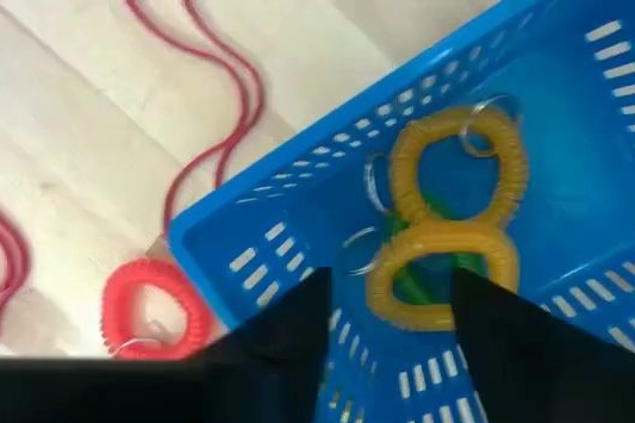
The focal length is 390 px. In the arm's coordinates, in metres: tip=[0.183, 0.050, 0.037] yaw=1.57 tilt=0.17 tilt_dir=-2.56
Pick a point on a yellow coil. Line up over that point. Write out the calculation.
Yellow coil: at (435, 236)
Where the gripper would land: (393, 258)
Offset right in the image: about 0.014 m
Offset up in the image: about 0.008 m
Image right, in the arm's axes = (cos(yaw), sin(yaw)) = (cos(1.57), sin(1.57)) = (0.001, 1.000)
Image up, in the arm's axes = (-sin(yaw), cos(yaw)) = (-1.000, 0.001)
Move = offset right * image right + offset up * image up = 0.014 * (0.001, 1.000) + 0.008 * (-1.000, 0.001) = (-0.008, 0.014) m
Goal = tip + move = (0.183, 0.050) + (-0.008, 0.014) = (0.175, 0.064) m
Distance to move = sqrt((-0.008)^2 + 0.014^2) = 0.016 m
Already lined up (within 0.02 m)? 0.016 < 0.02, so yes
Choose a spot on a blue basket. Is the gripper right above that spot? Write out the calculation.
Blue basket: at (612, 69)
Where the gripper would land: (393, 258)
Offset right in the image: about 0.074 m
Offset up in the image: about 0.062 m
Image right, in the arm's axes = (cos(yaw), sin(yaw)) = (cos(1.57), sin(1.57)) = (0.001, 1.000)
Image up, in the arm's axes = (-sin(yaw), cos(yaw)) = (-1.000, 0.001)
Move = offset right * image right + offset up * image up = 0.074 * (0.001, 1.000) + 0.062 * (-1.000, 0.001) = (-0.062, 0.074) m
Goal = tip + move = (0.183, 0.050) + (-0.062, 0.074) = (0.121, 0.124) m
Distance to move = sqrt((-0.062)^2 + 0.074^2) = 0.097 m
Lined up (within 0.02 m)? 0.097 >= 0.02, so no
